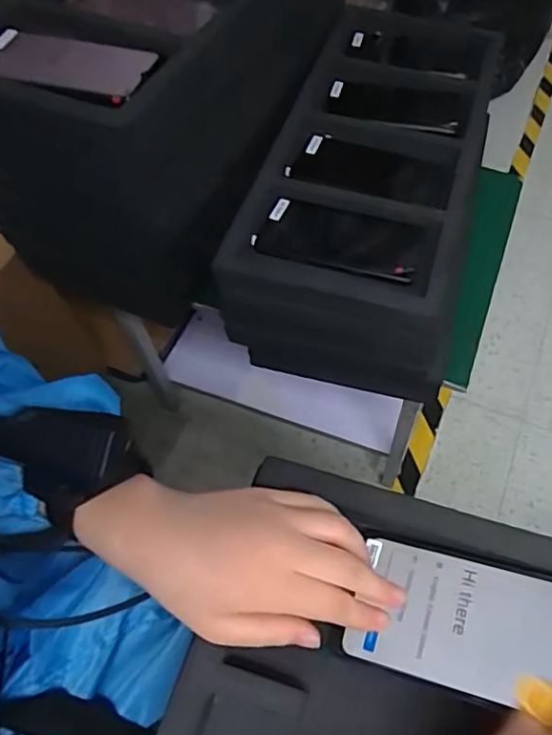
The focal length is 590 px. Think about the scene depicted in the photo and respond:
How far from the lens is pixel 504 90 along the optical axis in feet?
5.695

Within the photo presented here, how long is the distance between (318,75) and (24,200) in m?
0.368

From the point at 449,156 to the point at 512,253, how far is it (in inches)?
34.00

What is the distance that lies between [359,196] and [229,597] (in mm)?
425

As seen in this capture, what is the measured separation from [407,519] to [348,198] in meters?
0.362

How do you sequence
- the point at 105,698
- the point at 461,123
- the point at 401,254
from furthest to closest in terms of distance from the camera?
the point at 461,123 → the point at 401,254 → the point at 105,698

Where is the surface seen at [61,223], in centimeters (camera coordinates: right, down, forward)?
(-22.3, -15.8, 66.2)

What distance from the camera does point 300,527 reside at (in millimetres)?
338

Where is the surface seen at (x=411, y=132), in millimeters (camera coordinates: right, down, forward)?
(161, -277, 653)

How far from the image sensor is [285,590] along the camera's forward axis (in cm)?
32.2

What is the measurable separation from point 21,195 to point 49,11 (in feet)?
0.594

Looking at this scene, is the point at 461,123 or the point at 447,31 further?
the point at 447,31

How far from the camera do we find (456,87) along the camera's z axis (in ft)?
2.254

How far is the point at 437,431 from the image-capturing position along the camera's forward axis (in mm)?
1173

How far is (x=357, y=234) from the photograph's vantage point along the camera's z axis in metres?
0.587

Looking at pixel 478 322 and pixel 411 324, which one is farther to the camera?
pixel 478 322

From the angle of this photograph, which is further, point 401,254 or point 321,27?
point 321,27

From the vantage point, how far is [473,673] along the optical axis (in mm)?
321

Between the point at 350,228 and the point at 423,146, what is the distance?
0.486 feet

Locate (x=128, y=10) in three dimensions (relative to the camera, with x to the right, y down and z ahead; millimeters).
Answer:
(-141, -357, 589)

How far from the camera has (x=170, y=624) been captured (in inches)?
20.70

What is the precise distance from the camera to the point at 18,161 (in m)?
0.595

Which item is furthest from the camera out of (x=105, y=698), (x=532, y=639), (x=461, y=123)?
(x=461, y=123)
